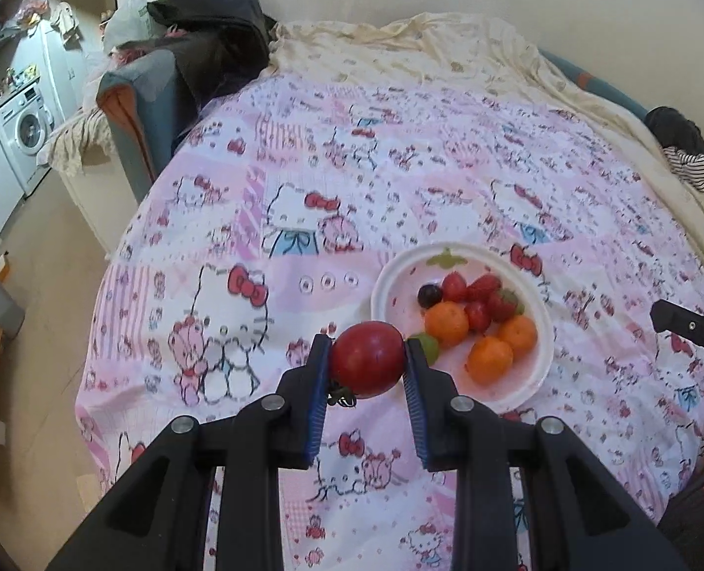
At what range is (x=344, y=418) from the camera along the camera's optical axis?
0.222 m

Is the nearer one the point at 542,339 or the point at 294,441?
the point at 294,441

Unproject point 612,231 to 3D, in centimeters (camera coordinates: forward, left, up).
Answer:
(37.6, -45.1, 8.8)

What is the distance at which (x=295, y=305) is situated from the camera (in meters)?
0.282

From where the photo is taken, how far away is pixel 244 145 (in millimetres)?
391

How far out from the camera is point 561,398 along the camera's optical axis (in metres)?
0.243

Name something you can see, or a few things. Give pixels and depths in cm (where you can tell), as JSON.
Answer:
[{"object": "washing machine", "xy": [24, 126]}, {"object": "dark grape", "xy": [429, 294], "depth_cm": 29.7}, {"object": "green fruit", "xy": [428, 347]}, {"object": "pink cartoon-print bedspread", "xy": [315, 190], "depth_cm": 38.3}, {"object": "cream blanket", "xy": [413, 47], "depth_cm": 98.5}, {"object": "red tomato", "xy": [368, 360], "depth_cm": 10.5}]

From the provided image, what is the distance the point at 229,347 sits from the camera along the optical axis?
0.252 m

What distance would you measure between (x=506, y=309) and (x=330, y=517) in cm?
24.2

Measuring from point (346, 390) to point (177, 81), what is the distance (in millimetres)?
566

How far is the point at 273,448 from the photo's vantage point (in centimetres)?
6.7

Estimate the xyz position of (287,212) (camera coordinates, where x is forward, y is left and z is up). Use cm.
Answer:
(35.3, 7.9, 8.7)

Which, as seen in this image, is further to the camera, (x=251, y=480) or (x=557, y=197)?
(x=557, y=197)

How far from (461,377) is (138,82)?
537 mm

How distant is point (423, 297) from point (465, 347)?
6.6 centimetres

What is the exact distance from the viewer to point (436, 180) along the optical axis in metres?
0.426

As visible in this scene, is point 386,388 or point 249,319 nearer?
point 386,388

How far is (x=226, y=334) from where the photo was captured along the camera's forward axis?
25.1cm
